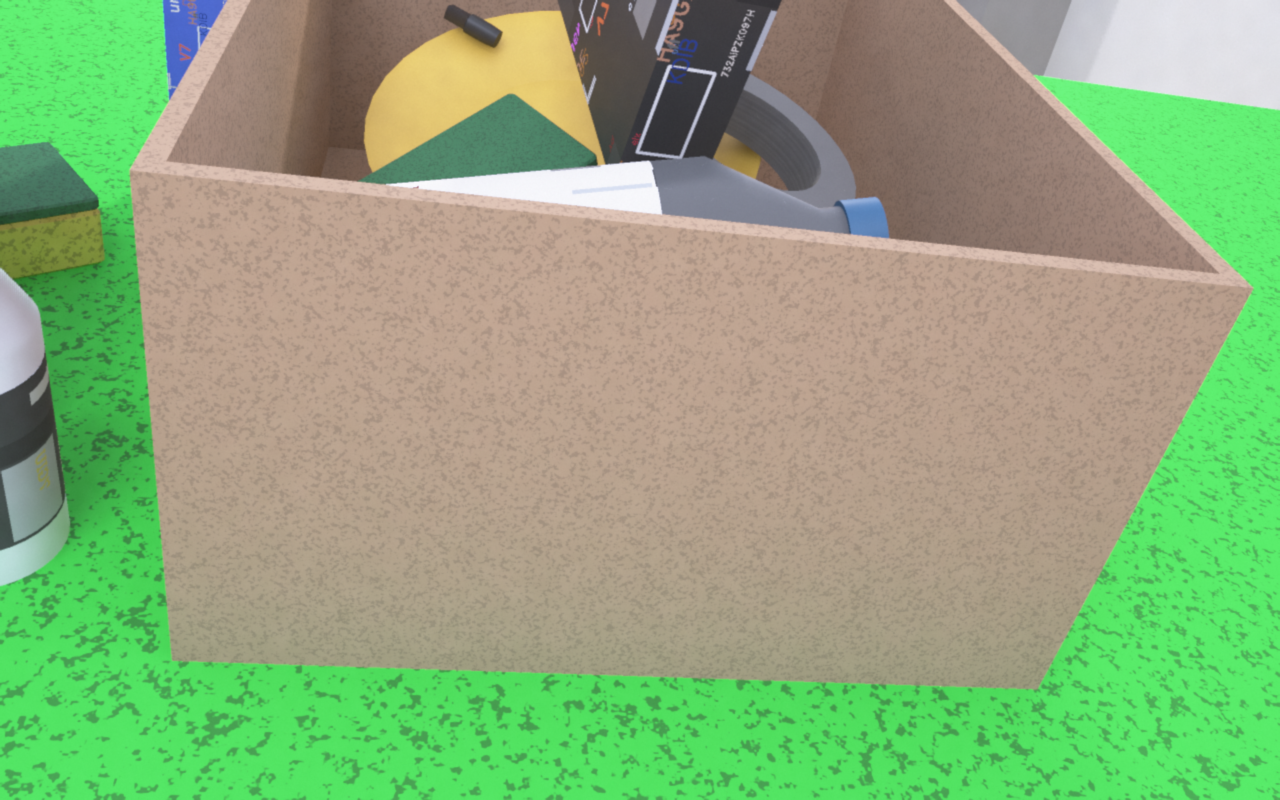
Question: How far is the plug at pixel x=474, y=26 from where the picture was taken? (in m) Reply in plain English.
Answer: It's about 0.601 m away.

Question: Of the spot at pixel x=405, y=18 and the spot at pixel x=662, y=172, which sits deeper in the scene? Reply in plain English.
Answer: The spot at pixel x=405, y=18 is farther.

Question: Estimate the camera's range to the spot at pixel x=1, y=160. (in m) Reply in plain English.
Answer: Roughly 0.545 m.

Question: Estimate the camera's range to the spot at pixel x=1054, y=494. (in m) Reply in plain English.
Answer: That's 0.370 m.

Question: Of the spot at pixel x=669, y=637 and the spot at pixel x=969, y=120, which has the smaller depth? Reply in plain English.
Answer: Going with the spot at pixel x=669, y=637.

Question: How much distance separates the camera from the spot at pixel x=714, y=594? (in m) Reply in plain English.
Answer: Depth: 0.380 m.

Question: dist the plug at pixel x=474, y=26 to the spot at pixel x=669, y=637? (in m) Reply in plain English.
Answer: About 0.356 m.

